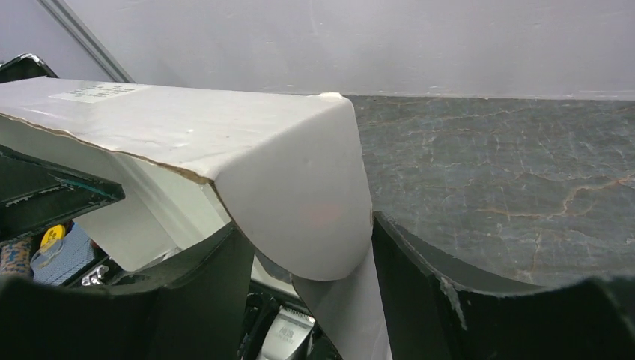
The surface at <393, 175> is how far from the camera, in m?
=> about 0.41 meters
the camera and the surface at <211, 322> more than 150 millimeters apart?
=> no
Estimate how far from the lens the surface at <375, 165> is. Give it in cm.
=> about 43 centimeters
